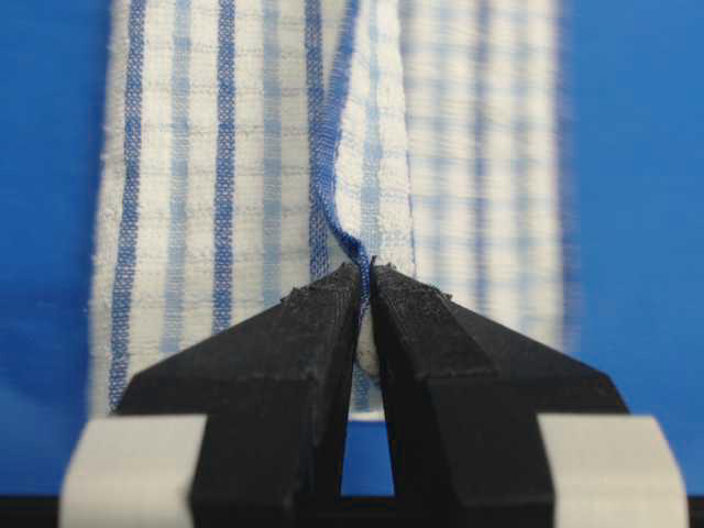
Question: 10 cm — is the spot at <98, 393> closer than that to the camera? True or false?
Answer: False.

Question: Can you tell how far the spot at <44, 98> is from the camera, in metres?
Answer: 0.207

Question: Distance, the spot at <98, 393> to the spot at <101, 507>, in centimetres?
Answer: 13.9

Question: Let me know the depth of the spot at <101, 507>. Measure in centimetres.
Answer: 6.2

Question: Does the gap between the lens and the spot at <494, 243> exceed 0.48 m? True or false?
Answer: False.

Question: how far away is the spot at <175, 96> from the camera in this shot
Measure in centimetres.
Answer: 20.9

